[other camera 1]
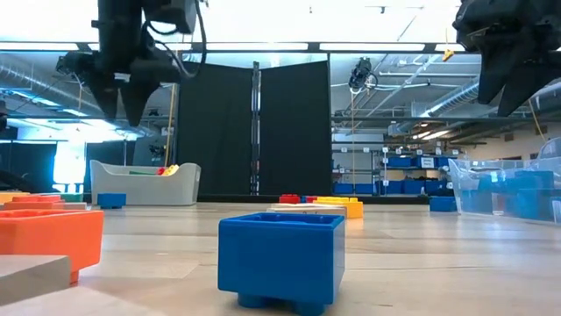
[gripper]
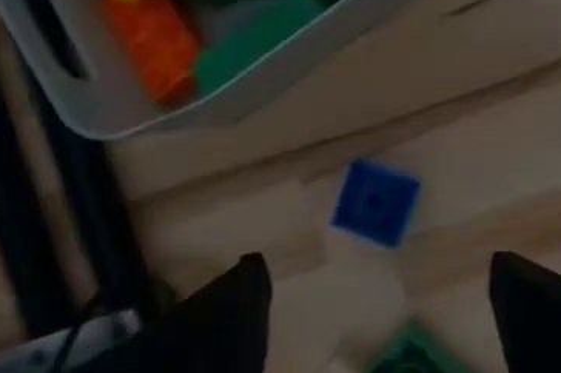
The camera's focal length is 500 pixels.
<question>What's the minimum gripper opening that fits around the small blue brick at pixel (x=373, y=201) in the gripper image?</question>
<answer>3.3 centimeters</answer>
